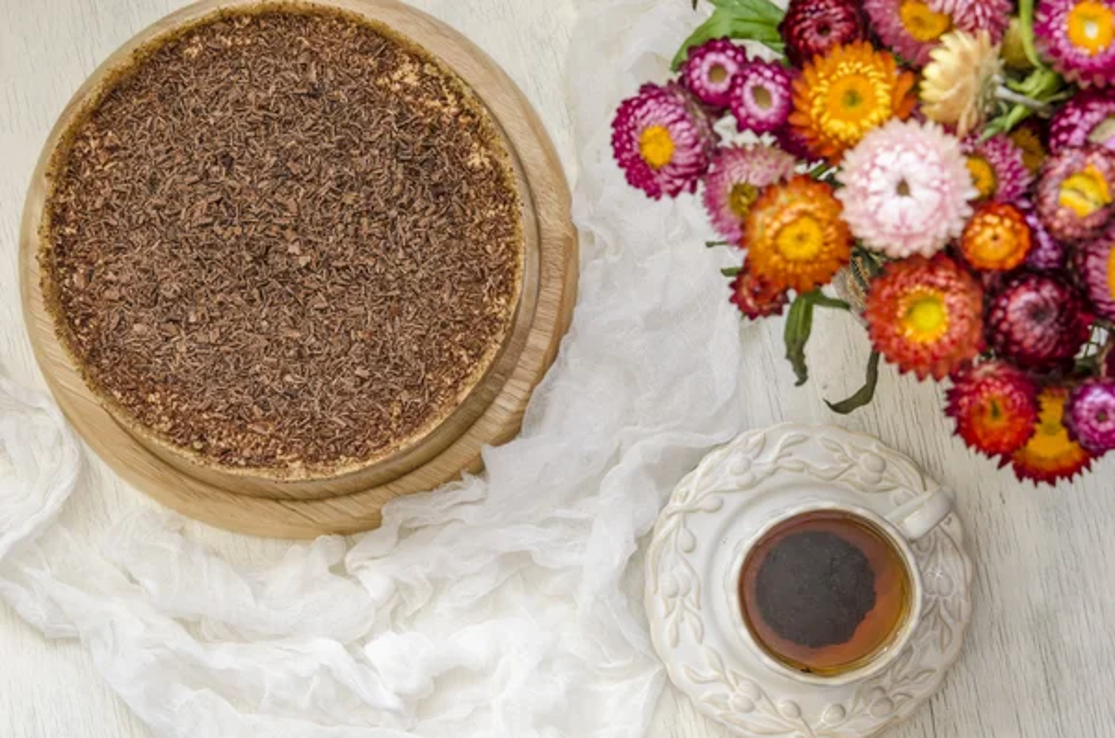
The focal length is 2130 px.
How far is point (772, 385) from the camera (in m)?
1.128
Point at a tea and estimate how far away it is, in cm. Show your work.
Position in the image: (826, 592)
Edges: (740, 601), (911, 582)
Span in the image = sqrt((911 - 740)^2 + (601 - 582)^2) = 172 px
Physical span ≈ 7.9 cm
Depth = focal length * physical span / span in the image = 2130 * 7.9 / 172 = 97.8 cm
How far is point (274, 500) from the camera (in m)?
1.107
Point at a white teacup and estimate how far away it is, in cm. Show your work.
Position in the image: (891, 536)
Edges: (753, 651), (952, 499)
Span in the image = sqrt((952 - 753)^2 + (651 - 499)^2) = 250 px
Physical span ≈ 11.0 cm
Depth = focal length * physical span / span in the image = 2130 * 11.0 / 250 = 93.7 cm
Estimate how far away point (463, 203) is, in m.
1.058
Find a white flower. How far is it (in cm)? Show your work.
Position in the image: (905, 190)
Edges: (894, 257), (918, 123)
Span in the image = sqrt((918 - 894)^2 + (257 - 123)^2) = 136 px
Physical span ≈ 4.7 cm
Depth = focal length * physical span / span in the image = 2130 * 4.7 / 136 = 73.6 cm
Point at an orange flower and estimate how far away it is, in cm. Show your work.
Position in the image: (926, 316)
Edges: (891, 263), (959, 369)
Span in the image = sqrt((959 - 891)^2 + (369 - 263)^2) = 126 px
Physical span ≈ 4.5 cm
Depth = focal length * physical span / span in the image = 2130 * 4.5 / 126 = 76.1 cm
